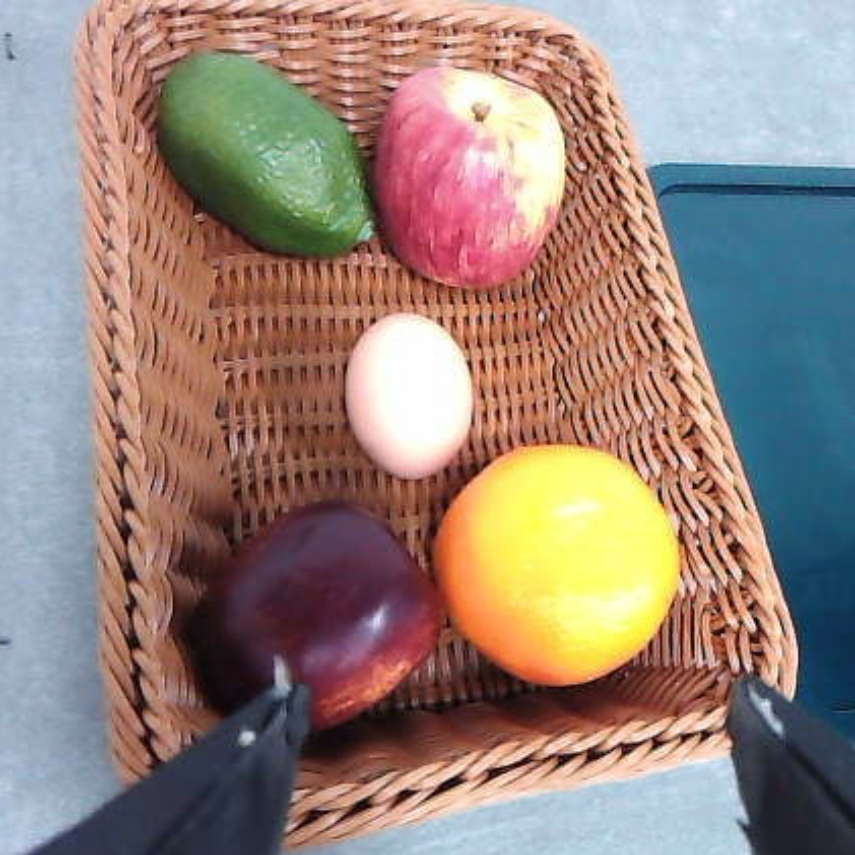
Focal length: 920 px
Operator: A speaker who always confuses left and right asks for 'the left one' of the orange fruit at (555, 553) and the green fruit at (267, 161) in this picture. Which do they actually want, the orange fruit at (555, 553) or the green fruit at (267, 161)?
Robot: The orange fruit
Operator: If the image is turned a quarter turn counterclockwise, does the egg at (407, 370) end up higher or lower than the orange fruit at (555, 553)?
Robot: Lower
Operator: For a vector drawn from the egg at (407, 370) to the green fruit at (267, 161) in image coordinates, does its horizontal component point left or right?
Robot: Left
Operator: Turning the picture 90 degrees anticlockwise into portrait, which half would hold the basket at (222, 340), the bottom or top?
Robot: Bottom
